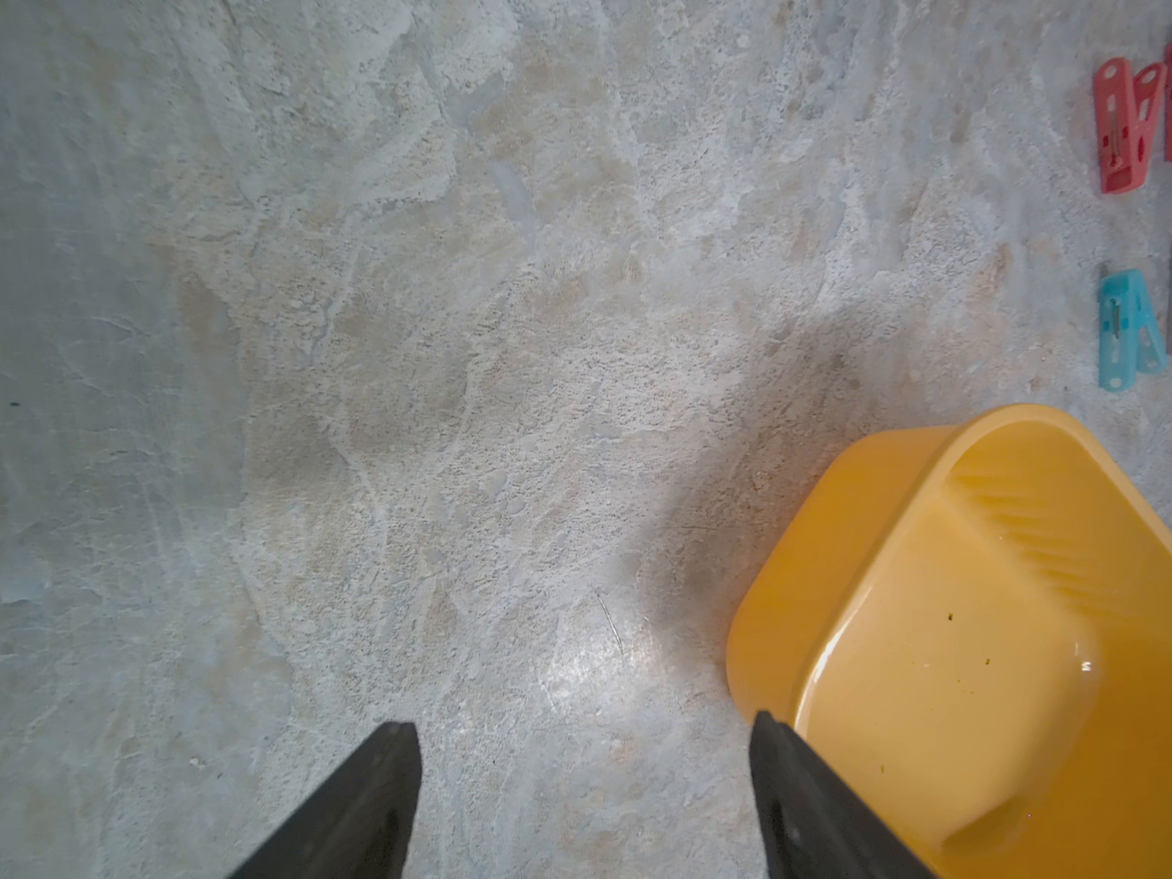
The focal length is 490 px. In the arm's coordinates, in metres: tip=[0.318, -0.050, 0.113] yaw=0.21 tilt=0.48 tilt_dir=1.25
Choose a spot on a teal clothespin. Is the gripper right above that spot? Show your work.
Teal clothespin: at (1132, 340)
Where the gripper would land: (523, 583)
Offset right in the picture ~ 0.307 m
Offset up in the picture ~ 0.097 m
Picture right, in the arm's axes = (cos(yaw), sin(yaw)) = (cos(0.21), sin(0.21)) = (0.978, 0.208)
Picture up, in the arm's axes = (-sin(yaw), cos(yaw)) = (-0.208, 0.978)
Move = offset right * picture right + offset up * picture up = 0.307 * (0.978, 0.208) + 0.097 * (-0.208, 0.978) = (0.280, 0.159) m
Goal = tip + move = (0.318, -0.050) + (0.280, 0.159) = (0.598, 0.109) m
Length of the move = sqrt(0.280**2 + 0.159**2) = 0.322 m
Lined up (within 0.02 m)? 0.322 >= 0.02, so no
